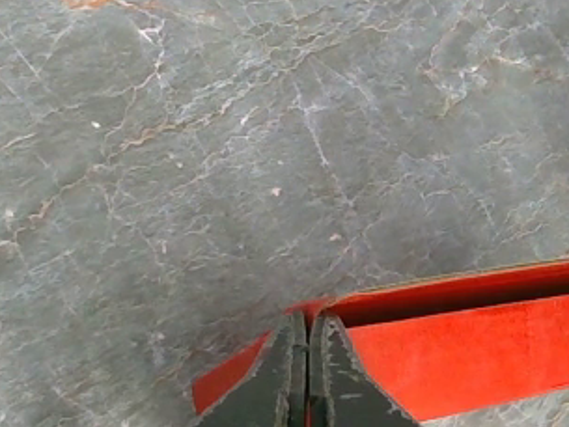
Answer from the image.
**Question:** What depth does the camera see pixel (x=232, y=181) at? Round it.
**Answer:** 25 cm

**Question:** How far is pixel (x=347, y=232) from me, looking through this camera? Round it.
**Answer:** 26 cm

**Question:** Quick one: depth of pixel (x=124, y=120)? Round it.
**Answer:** 24 cm

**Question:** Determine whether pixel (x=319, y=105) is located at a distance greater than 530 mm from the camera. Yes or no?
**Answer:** No

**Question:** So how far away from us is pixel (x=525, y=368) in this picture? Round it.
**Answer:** 17 cm

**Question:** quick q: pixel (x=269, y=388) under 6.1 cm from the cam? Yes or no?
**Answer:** No

